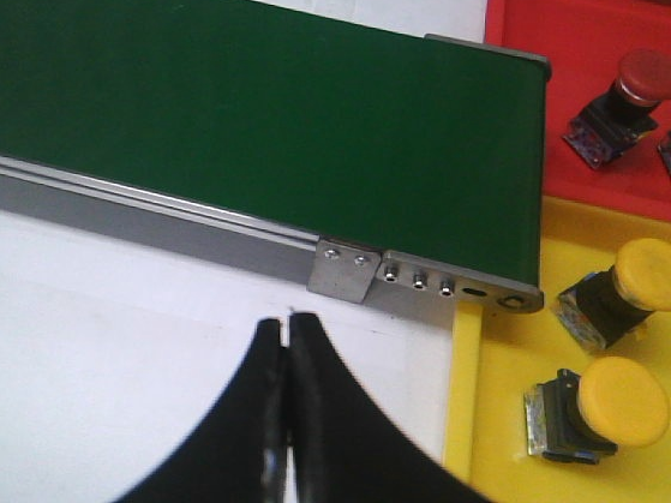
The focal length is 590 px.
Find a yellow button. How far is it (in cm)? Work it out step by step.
Pixel: (621, 400)
Opposite edges: (606, 437), (642, 366)
Size in pixels = √((642 − 606)² + (437 − 366)²) = 80 px
Real size ≈ 3.6 cm
Distance from the camera = focal length × real size / size in pixels = 590 × 3.6 / 80 = 26.6 cm
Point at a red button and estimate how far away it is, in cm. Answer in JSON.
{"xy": [642, 70], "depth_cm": 34.8}
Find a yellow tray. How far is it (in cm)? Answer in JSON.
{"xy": [504, 353], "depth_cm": 33.8}
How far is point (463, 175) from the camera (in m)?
0.316
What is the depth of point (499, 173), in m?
0.318
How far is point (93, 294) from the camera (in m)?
0.346
